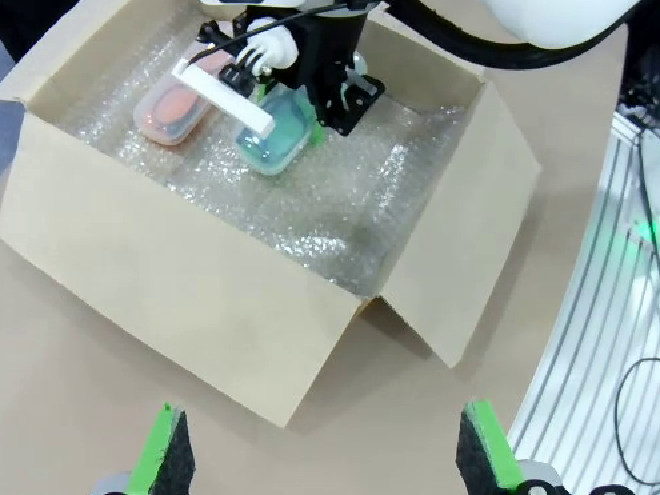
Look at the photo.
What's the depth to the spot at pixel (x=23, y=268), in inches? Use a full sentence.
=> Measured from the camera, the spot at pixel (x=23, y=268) is 16.3 in away.
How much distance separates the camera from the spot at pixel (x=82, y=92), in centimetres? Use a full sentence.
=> The distance from the camera to the spot at pixel (x=82, y=92) is 43.7 cm.
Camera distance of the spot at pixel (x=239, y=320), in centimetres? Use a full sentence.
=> The spot at pixel (x=239, y=320) lies at roughly 36.3 cm from the camera.
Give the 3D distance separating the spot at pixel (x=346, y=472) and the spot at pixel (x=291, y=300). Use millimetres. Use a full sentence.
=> distance from the spot at pixel (x=346, y=472) to the spot at pixel (x=291, y=300) is roughly 170 mm
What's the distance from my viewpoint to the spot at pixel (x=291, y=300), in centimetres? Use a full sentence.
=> Measured from the camera, the spot at pixel (x=291, y=300) is 35.1 cm away.
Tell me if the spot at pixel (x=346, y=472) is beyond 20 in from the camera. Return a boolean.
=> False
